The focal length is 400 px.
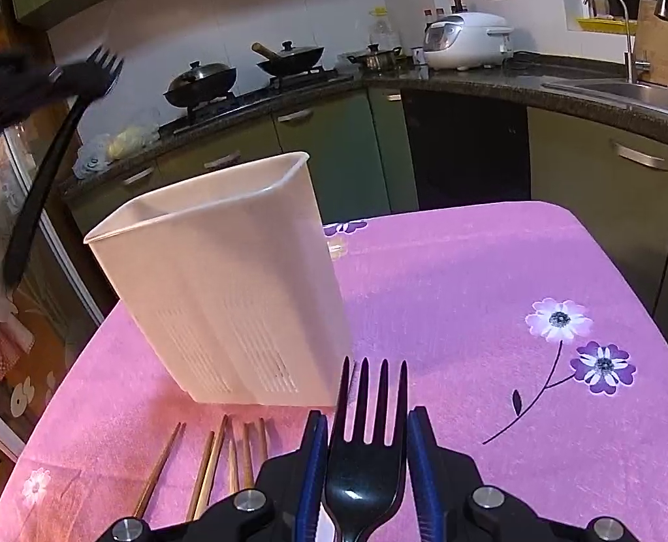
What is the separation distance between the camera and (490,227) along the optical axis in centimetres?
42.0

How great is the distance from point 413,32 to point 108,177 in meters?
1.573

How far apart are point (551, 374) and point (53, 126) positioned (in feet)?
6.667

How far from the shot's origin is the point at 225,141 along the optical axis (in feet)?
4.799

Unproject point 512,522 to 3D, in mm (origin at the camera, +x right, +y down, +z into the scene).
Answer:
(36, 50, 63)

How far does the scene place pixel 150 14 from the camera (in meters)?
1.555

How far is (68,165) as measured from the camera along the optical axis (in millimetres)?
1504

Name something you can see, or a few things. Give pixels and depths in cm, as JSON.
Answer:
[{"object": "white utensil holder", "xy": [228, 282], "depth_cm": 21.2}, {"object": "black fork", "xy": [364, 484], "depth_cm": 10.4}, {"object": "pink tablecloth", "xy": [495, 302], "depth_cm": 31.5}]

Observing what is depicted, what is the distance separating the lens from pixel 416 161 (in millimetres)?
1428

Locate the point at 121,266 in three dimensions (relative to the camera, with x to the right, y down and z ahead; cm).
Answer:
(-12.9, -0.6, 22.2)

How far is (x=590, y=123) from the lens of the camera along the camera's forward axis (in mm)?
638

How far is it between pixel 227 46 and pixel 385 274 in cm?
189.1

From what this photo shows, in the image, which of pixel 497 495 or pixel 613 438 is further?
pixel 613 438

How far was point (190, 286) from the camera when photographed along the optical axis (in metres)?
0.220

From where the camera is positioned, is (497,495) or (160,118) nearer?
(497,495)

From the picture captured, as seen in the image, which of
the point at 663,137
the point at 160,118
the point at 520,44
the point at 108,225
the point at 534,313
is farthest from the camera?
the point at 160,118

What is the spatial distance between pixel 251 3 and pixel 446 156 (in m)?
1.371

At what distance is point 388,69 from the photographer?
67.91 inches
